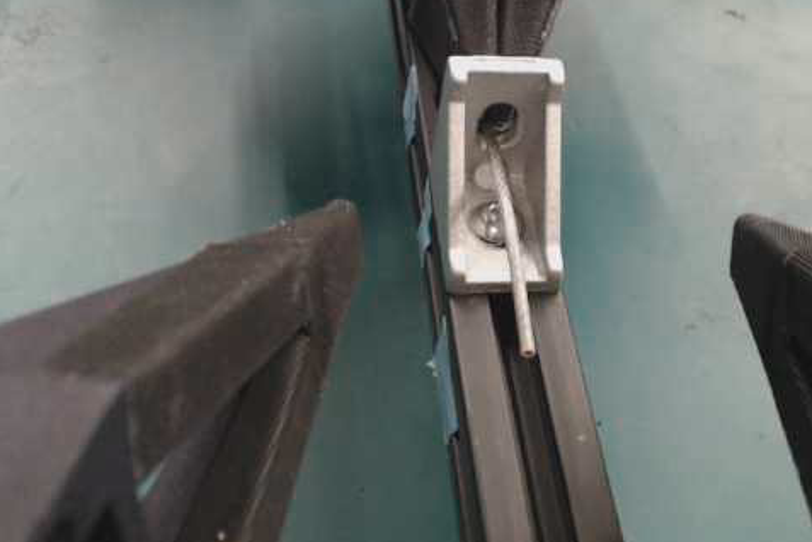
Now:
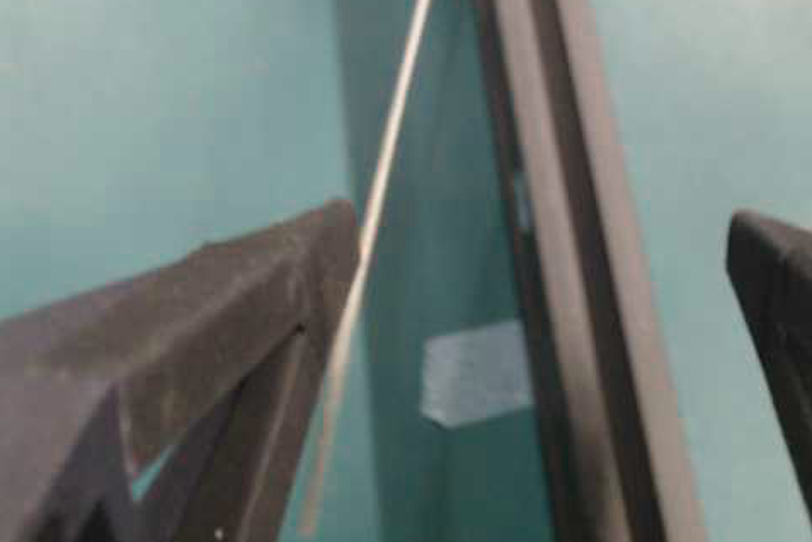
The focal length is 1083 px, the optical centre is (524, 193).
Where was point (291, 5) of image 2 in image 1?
hidden
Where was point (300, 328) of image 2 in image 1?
on the gripper
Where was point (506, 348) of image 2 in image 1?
out of view
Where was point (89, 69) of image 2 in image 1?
out of view
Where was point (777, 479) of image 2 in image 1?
out of view
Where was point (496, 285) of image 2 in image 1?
out of view
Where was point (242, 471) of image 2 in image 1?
on the gripper
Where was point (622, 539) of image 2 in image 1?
out of view
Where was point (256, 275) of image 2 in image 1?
on the gripper
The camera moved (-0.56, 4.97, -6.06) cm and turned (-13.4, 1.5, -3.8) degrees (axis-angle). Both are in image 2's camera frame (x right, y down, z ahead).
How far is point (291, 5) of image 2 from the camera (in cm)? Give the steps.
In image 1: hidden, so can't triangulate
Depth ≈ 24.6 cm
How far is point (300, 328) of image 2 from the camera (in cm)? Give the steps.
In image 1: it moves with the camera, so can't triangulate
Depth ≈ 13.0 cm
